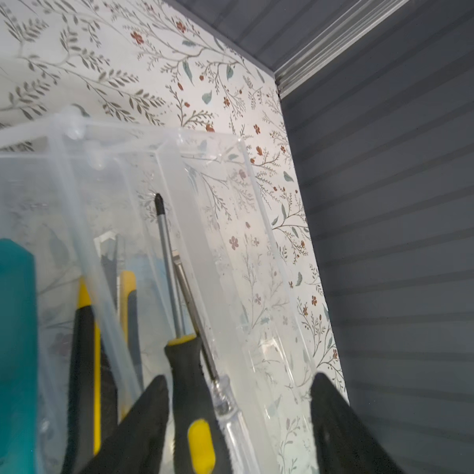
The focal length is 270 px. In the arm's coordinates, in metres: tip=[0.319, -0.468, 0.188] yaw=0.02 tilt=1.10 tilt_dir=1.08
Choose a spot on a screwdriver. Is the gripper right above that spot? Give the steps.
Screwdriver: at (200, 456)
Going straight down, the gripper lands at: (171, 386)
Offset right in the picture ≈ 0.012 m
Offset up in the picture ≈ -0.025 m
Picture right, in the arm's axes = (cos(yaw), sin(yaw)) = (cos(0.02), sin(0.02)) = (1.000, 0.020)
Picture up, in the arm's axes = (-sin(yaw), cos(yaw)) = (-0.020, 1.000)
Move = offset right * picture right + offset up * picture up = 0.012 * (1.000, 0.020) + (-0.025) * (-0.020, 1.000) = (0.013, -0.025) m
Target = tip + move = (0.319, -0.468) + (0.013, -0.025) = (0.332, -0.493) m
Length of the move = sqrt(0.013^2 + (-0.025)^2) = 0.028 m
Lined up (within 0.02 m)? 0.028 >= 0.02, so no
